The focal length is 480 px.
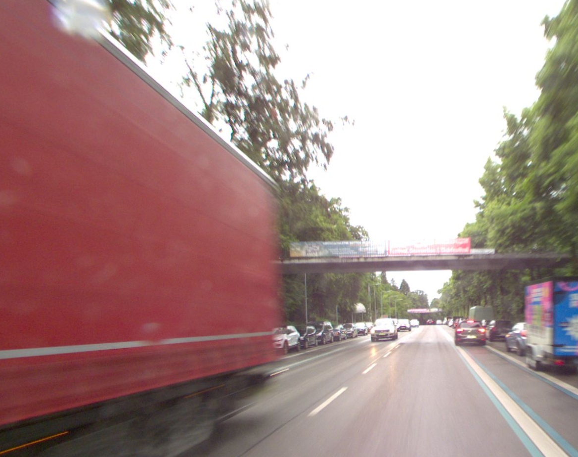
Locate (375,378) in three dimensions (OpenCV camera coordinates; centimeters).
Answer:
(218, 374, 1179)

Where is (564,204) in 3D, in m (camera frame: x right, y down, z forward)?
(8.89, -0.95, 14.34)

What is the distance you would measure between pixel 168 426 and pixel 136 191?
2297mm

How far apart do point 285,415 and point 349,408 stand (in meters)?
1.09

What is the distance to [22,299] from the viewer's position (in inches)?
143

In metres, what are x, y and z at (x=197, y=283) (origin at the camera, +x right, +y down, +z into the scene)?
(-0.98, 0.66, 5.95)

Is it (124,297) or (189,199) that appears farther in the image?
(189,199)

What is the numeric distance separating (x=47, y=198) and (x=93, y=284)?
0.70m

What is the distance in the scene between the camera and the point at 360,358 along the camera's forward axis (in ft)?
61.9

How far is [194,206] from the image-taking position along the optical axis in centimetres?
617

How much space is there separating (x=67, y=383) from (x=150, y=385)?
1061mm

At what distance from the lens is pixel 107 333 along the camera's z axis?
4348mm

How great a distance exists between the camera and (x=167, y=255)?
17.9 feet

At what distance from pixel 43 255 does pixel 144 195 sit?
1.46 meters

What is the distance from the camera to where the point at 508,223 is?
71.0 feet

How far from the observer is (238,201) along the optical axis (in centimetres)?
741

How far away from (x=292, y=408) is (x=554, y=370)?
800cm

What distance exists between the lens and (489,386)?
31.3 feet

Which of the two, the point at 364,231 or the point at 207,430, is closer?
the point at 207,430

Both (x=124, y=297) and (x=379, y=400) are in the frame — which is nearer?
(x=124, y=297)

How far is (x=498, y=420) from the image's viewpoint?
6.12 meters

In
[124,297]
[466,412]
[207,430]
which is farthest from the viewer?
[466,412]

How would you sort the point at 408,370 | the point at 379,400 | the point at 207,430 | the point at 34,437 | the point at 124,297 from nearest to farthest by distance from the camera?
the point at 34,437, the point at 124,297, the point at 207,430, the point at 379,400, the point at 408,370
